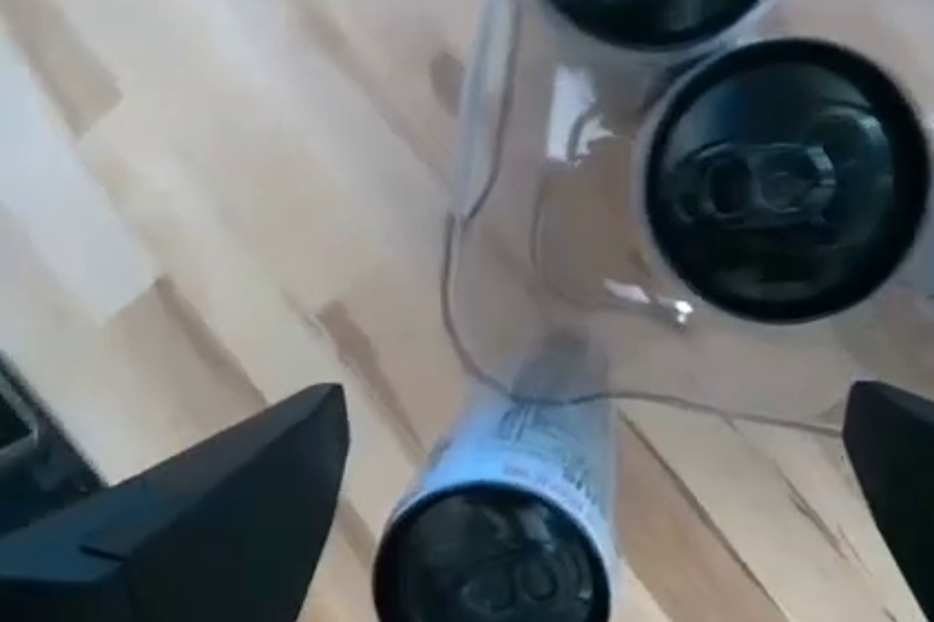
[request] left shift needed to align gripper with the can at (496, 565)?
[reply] Yes.
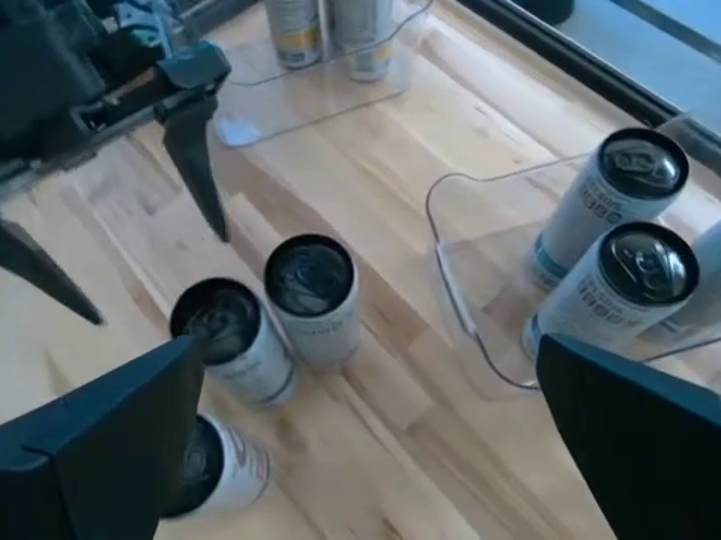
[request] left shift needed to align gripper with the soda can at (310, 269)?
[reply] Yes.
